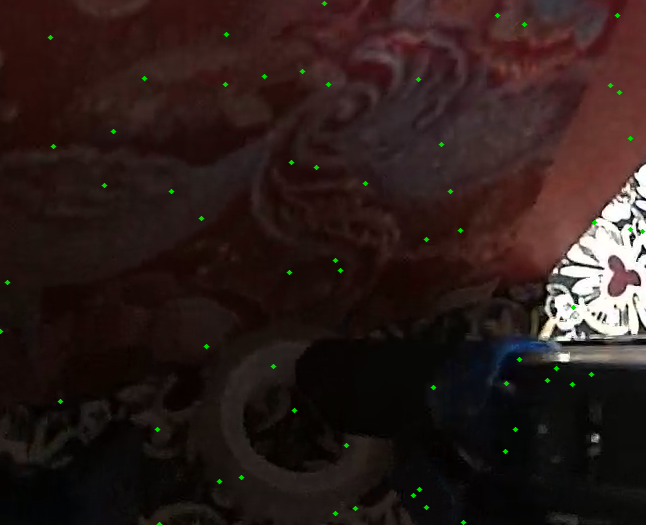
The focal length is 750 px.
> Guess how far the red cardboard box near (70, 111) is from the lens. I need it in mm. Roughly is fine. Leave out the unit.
85
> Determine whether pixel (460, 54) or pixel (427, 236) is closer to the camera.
pixel (460, 54)
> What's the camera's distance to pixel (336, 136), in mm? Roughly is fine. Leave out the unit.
110
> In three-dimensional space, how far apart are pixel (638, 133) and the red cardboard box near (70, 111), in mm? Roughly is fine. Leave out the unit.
117
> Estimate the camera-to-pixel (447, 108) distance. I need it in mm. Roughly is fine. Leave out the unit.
114
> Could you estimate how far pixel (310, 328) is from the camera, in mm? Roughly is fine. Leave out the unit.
170
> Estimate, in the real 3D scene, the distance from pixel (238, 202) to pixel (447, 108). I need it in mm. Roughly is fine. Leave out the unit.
36
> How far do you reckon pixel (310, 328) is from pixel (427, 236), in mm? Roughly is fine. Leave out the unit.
36
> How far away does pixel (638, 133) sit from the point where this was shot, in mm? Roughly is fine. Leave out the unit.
148
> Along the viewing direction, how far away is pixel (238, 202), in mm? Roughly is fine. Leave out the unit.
117
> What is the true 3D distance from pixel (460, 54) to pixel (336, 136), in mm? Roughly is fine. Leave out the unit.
22
